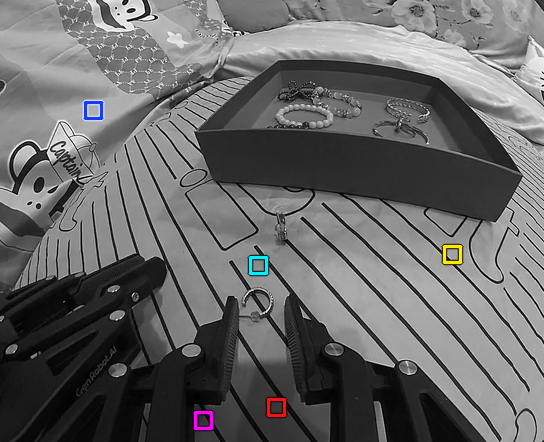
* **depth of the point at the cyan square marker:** 14 centimetres.
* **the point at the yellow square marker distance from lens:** 13 centimetres.
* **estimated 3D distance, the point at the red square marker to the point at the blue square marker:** 46 centimetres.
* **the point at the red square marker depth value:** 9 centimetres.
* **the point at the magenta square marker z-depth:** 9 centimetres.
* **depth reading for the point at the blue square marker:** 30 centimetres.
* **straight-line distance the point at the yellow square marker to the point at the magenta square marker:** 18 centimetres.
